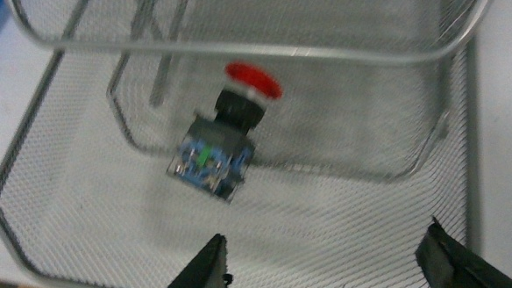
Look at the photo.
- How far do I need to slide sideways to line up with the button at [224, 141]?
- left by 4.1 centimeters
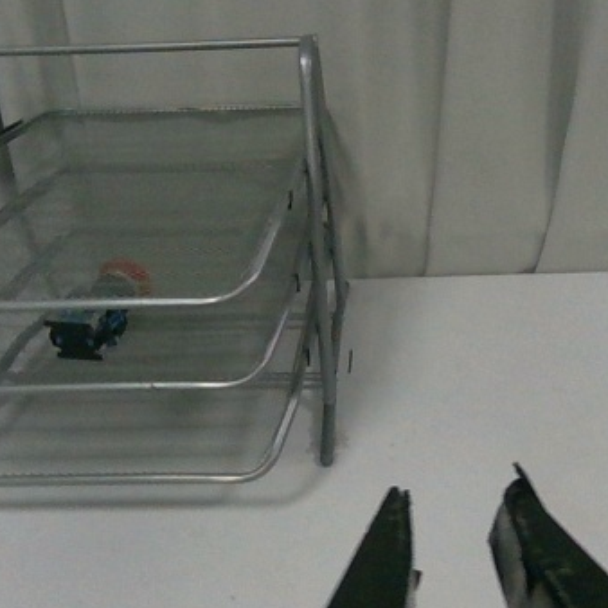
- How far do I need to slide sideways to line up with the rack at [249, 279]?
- left by 7.1 centimeters
